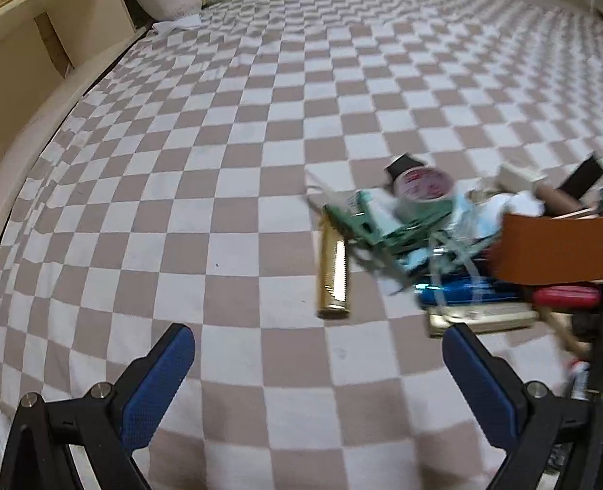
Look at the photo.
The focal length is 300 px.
Which is farther from the spot the photo was taken from, the spot at pixel x=94, y=91 or the tape roll at x=421, y=190?
the spot at pixel x=94, y=91
What is the distance between the camera and the spot at pixel x=310, y=314, in centimeters?
18.6 centimeters
Depth-wise, how much farther is the spot at pixel x=335, y=328 than the spot at pixel x=498, y=403, in centimeters?
11.8 centimeters
Which is further into the scene, the spot at pixel x=102, y=87 or the gold cylinder at x=332, y=278?
the spot at pixel x=102, y=87
Is the spot at pixel x=476, y=468 nearer the camera than the spot at pixel x=298, y=202 is? Return a boolean.
true
